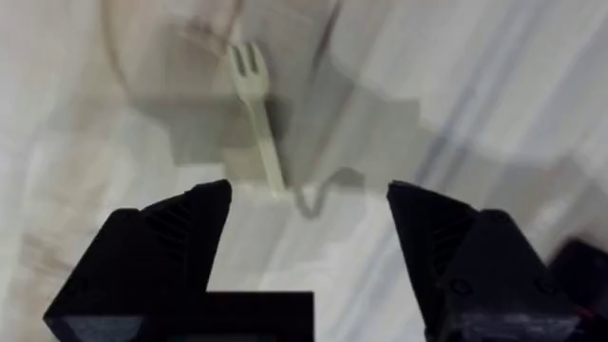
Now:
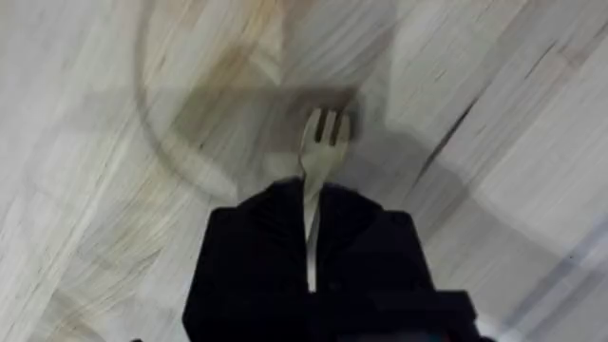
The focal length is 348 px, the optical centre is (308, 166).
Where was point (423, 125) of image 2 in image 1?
[305, 28]
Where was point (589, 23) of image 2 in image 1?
out of view
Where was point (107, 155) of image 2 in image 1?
[42, 99]
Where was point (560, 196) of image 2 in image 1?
[429, 71]
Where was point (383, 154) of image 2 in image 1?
[278, 58]
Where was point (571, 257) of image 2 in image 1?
[449, 122]
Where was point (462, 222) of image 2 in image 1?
[356, 107]
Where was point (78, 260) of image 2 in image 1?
[38, 201]
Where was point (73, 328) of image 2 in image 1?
[49, 265]
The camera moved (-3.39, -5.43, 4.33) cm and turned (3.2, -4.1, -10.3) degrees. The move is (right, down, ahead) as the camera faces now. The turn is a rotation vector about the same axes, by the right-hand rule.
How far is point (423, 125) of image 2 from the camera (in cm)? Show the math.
Same point in image 1: (305, 28)
Lens distortion: small
Without the rotation = (305, 28) rotated by (-3.2, 4.1, 10.3) degrees = (352, 53)
Shift in y = 53 − 125 = -72 px
Pixels from centre = 53 − 166 = -113 px
Depth = (focal length × move down − pixels from centre × move ahead) / shift = (348 × (-5.43) − (-113) × 4.33) / (-72) = (-1889.64 − (-489.29)) / (-72) = -1400.35 / (-72) = 19.4 cm
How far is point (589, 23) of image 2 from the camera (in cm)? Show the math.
Same point in image 1: out of view, so can't triangulate
Depth by eye ≈ 17.5 cm
